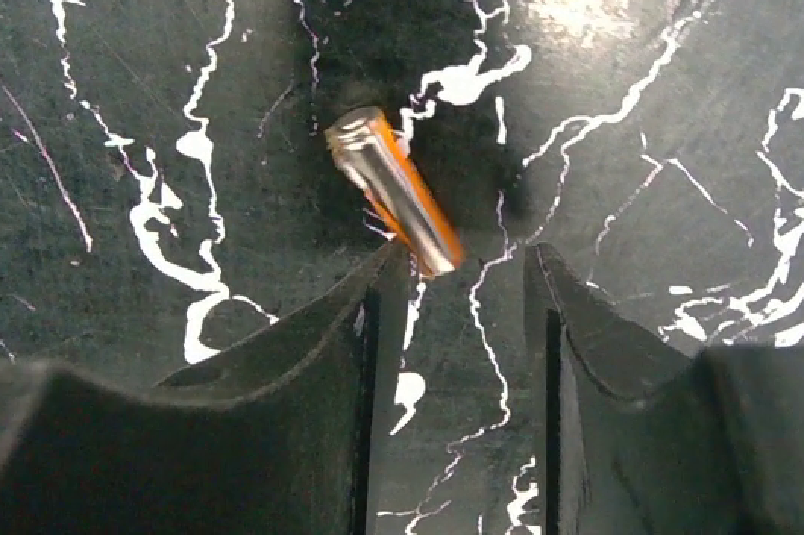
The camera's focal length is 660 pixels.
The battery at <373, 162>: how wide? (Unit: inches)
Approximately 0.5 in
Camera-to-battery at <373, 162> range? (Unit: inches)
Approximately 5.2 in
